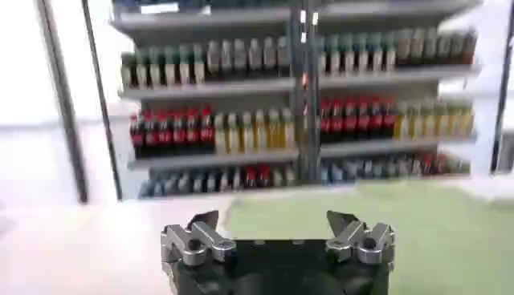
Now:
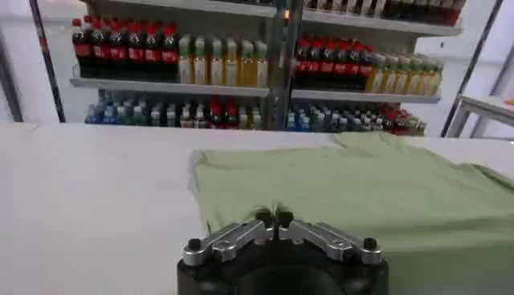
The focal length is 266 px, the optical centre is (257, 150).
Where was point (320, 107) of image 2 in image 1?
[351, 159]
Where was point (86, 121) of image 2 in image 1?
[139, 198]
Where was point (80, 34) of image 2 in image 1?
[136, 126]
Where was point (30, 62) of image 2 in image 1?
[96, 154]
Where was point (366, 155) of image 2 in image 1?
[393, 201]
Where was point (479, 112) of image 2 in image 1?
out of view
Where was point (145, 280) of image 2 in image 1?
out of view
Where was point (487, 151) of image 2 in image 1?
out of view
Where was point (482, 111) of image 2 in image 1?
out of view
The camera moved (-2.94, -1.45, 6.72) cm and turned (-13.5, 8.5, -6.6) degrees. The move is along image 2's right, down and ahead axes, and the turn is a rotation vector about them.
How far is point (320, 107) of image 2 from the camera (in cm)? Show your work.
In image 1: (351, 159)
Lens distortion: small
Corrected for the turn = (351, 159) rotated by (13.5, -8.5, 6.6) degrees = (312, 105)
Disparity in x = 312 − 320 = -8 px, too small to triangulate
Estimated depth ≈ 155.6 cm
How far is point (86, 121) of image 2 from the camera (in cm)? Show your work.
In image 1: (139, 198)
Lens distortion: small
Corrected for the turn = (139, 198) rotated by (13.5, -8.5, 6.6) degrees = (88, 119)
Disparity in x = 88 − 86 = 2 px, too small to triangulate
Estimated depth ≈ 121.4 cm
